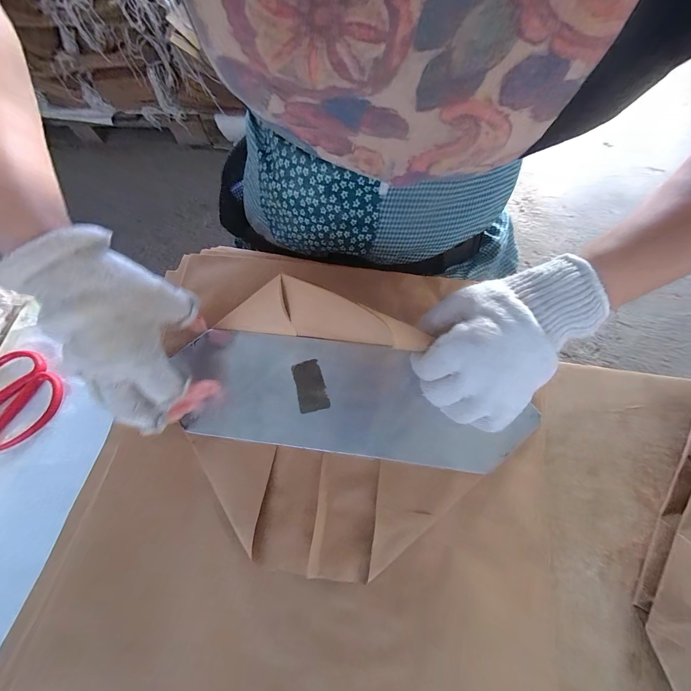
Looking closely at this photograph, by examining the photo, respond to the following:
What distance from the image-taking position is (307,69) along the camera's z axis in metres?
0.147

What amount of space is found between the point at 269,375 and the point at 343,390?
70 mm

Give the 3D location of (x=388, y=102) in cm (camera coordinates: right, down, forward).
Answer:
(2.2, -12.7, 15.6)

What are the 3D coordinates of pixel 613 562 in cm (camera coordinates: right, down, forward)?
(22.0, 17.8, 24.7)

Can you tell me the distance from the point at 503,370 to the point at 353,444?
129 millimetres

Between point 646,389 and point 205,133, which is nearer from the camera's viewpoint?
point 646,389

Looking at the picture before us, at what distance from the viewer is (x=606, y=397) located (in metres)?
0.287

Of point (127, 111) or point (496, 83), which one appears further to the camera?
point (127, 111)

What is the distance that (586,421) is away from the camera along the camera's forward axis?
279 millimetres

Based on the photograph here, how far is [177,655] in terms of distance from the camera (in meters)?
0.211

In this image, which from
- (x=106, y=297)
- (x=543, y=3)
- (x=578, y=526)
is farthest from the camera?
(x=578, y=526)

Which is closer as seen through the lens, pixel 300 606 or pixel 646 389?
pixel 300 606

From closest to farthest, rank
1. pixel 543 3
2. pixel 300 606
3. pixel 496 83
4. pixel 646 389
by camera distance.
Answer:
1. pixel 543 3
2. pixel 496 83
3. pixel 300 606
4. pixel 646 389

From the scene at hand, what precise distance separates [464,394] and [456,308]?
6.4 cm

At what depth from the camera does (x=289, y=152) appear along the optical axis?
0.246m

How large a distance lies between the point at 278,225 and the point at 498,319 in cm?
22.5

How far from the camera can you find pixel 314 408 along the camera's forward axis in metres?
0.262

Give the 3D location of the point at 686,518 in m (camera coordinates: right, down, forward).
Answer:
(0.256, 0.129, 0.225)

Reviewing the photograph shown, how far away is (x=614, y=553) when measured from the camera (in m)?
0.249

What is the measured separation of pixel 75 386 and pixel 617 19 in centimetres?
46.2

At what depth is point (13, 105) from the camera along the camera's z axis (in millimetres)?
200

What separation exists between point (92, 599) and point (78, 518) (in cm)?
6.0

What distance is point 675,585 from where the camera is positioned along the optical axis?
0.709ft
